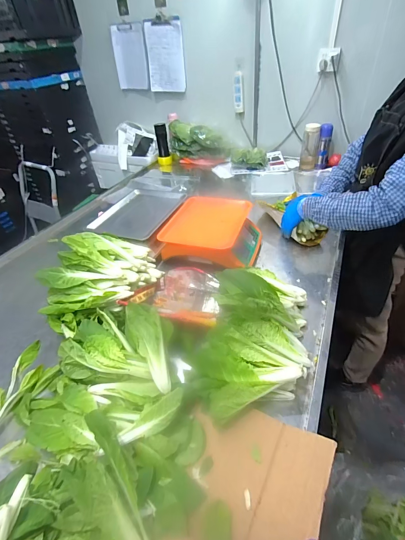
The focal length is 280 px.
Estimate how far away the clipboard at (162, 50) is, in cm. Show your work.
Endpoints: (162, 20), (170, 93)
Physical size ≈ 39.2 cm
Size in pixels = sqrt((170 - 162)^2 + (93 - 20)^2) = 73 px
Distance = focal length * physical size / size in pixels = 280 * 39.2 / 73 = 150.4 cm
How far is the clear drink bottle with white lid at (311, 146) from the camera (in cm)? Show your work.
Endpoints: (313, 122), (306, 171)
Physical size ≈ 24.7 cm
Size in pixels = sqrt((313 - 306)^2 + (171 - 122)^2) = 49 px
Distance = focal length * physical size / size in pixels = 280 * 24.7 / 49 = 141.1 cm
